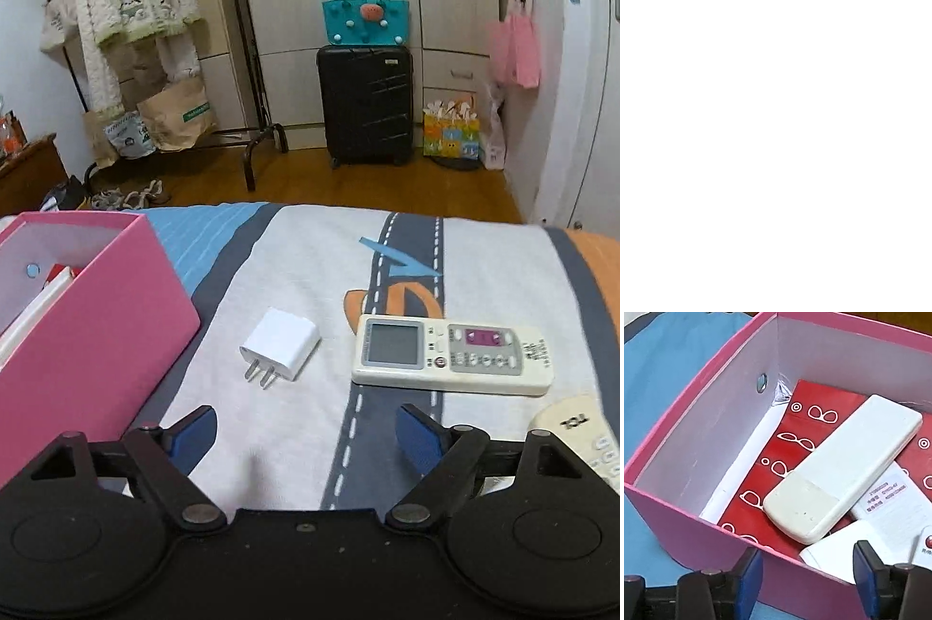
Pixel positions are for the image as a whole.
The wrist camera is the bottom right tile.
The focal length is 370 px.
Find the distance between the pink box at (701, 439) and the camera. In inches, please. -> 10.1 in
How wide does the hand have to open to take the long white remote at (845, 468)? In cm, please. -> 5.1 cm
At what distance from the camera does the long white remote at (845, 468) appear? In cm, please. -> 26.8 cm
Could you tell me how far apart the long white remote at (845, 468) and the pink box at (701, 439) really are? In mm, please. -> 105 mm
